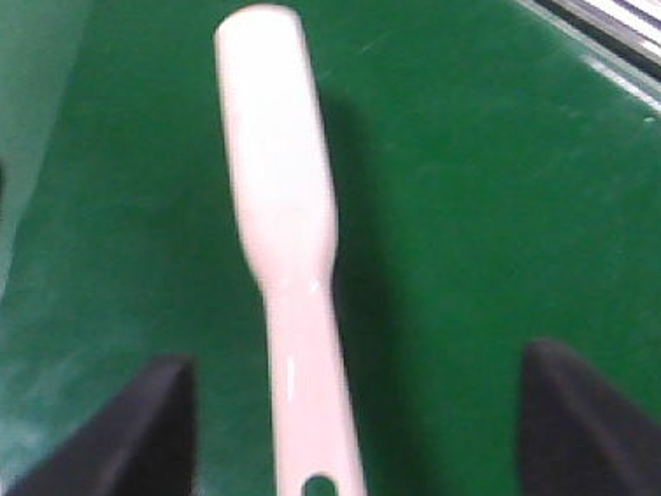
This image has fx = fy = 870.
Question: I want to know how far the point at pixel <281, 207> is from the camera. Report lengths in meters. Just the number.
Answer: 0.322

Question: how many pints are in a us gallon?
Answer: 8 pints

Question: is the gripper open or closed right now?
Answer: it's open

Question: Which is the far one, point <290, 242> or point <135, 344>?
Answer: point <135, 344>

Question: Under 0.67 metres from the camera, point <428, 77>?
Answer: Yes

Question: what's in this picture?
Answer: a pale pinkish-white utensil that looks like a spatula or spreader, with a hole near one end, lies on a dark green surface between two blurry dark gripper fingers.

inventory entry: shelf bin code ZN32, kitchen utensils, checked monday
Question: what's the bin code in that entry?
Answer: ZN32

